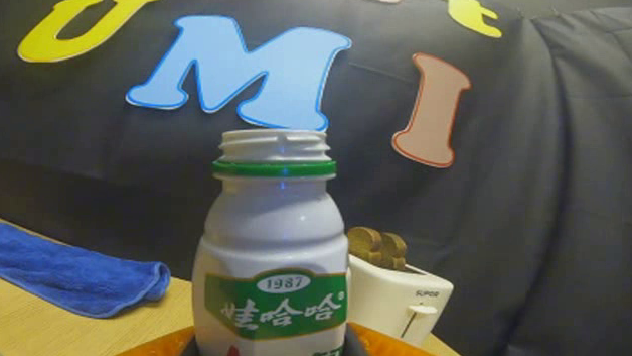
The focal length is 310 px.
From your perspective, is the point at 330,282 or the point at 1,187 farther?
the point at 1,187

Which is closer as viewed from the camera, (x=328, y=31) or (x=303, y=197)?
(x=303, y=197)

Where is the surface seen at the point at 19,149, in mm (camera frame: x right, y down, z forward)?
(-595, -111, 394)

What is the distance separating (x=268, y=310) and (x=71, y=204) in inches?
21.73

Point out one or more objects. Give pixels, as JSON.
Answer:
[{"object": "table", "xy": [59, 337]}, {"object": "uncapped water bottle", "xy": [270, 294]}, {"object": "blue towel", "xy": [59, 270]}]

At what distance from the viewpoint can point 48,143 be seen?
413mm

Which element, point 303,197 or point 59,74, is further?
point 59,74

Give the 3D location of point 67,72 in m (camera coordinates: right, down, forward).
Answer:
(-0.467, -0.282, 0.416)

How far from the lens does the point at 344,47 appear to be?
21.38 inches

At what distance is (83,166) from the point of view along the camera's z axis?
0.434 metres

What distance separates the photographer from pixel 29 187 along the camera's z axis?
404mm

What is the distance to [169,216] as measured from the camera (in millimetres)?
473

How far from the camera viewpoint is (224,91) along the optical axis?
1.621 feet

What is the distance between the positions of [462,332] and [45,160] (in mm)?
1000

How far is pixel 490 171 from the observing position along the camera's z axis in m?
0.605

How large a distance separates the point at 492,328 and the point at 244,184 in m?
0.777

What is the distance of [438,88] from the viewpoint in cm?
59.3

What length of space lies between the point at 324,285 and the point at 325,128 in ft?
1.515
